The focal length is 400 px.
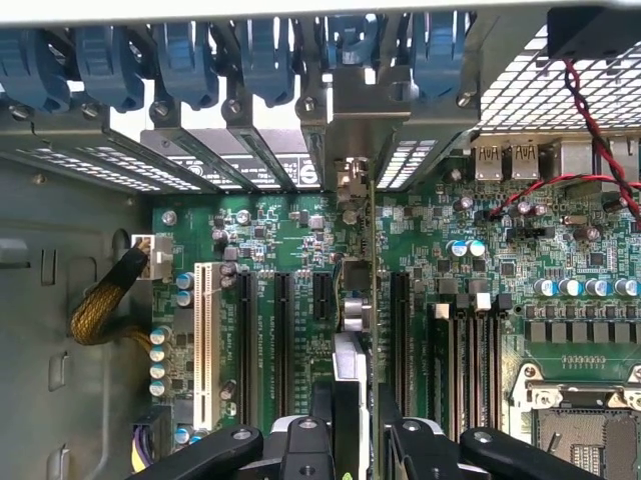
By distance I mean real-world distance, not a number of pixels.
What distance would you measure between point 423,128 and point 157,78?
2.88 inches

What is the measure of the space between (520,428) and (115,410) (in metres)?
0.207

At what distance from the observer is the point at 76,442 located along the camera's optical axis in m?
0.168

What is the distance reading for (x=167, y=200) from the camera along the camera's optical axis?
0.720 ft

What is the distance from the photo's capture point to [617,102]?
5.52 inches

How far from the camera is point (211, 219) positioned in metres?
0.218

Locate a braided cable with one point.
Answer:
(101,311)

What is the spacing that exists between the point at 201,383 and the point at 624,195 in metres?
0.192

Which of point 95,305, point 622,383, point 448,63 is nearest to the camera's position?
point 448,63

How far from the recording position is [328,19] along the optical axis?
9.4 centimetres

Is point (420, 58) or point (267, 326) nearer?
point (420, 58)

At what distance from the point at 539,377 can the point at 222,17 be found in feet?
0.718

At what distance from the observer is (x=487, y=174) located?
195mm

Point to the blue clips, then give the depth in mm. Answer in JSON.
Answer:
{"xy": [265, 55], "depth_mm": 91}

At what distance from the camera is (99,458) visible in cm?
18.3

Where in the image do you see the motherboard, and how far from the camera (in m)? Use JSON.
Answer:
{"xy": [291, 230], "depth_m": 0.215}

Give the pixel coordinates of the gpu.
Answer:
[353, 294]

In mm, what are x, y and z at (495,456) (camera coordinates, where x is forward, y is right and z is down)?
(92, 42, 50)

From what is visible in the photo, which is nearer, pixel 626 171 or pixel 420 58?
pixel 420 58

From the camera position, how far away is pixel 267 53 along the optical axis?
0.090m

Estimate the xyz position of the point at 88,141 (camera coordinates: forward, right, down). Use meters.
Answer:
(0.116, -0.069, -0.031)
